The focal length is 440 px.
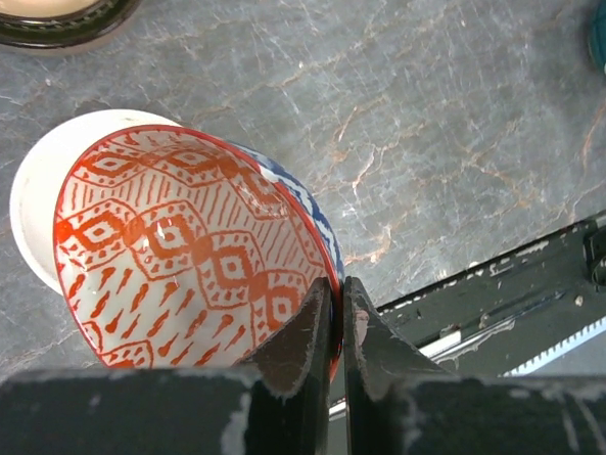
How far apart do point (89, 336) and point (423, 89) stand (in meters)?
0.328

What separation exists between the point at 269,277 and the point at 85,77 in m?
0.220

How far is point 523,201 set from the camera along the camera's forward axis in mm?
432

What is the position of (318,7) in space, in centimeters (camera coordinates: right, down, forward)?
(1.3, -17.6, 35.5)

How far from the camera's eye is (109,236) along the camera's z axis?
0.603 ft

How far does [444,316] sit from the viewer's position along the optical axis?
0.406m

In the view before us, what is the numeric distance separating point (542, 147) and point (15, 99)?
1.482ft

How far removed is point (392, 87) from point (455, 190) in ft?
0.365

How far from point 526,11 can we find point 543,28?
0.086ft

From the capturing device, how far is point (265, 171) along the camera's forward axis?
13.8cm

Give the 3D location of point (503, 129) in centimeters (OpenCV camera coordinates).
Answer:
(19.8, -9.7, 41.9)

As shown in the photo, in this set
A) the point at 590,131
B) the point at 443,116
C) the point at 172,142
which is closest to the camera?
the point at 172,142

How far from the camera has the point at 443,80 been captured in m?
0.395

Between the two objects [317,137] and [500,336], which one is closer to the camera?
[317,137]

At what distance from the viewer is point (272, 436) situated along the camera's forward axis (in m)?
0.041

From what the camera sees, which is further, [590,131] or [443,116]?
[590,131]

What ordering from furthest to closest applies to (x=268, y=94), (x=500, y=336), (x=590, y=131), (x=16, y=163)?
(x=590, y=131), (x=500, y=336), (x=268, y=94), (x=16, y=163)

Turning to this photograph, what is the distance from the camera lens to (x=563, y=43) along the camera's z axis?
0.440 meters

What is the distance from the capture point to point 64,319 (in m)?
0.309

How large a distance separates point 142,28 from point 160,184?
0.192 metres

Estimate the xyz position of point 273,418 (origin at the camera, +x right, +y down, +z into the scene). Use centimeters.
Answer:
(-0.3, 1.7, 4.0)

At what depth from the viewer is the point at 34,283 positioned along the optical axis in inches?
11.94

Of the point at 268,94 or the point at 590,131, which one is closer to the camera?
the point at 268,94
